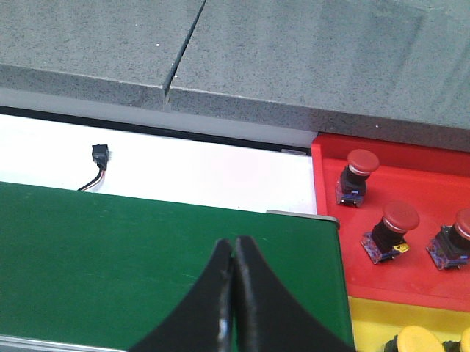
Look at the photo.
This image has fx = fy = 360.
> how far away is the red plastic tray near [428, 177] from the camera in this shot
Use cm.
Around 53.9 cm.
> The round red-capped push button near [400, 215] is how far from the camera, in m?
I'd say 0.384 m.
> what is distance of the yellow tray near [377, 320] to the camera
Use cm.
I'd say 37.8 cm.
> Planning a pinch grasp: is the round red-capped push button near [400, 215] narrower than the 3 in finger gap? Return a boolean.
True
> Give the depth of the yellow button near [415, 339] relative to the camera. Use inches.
It's 11.7 in away.
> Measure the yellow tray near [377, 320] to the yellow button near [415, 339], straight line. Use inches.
About 3.3 in apart.
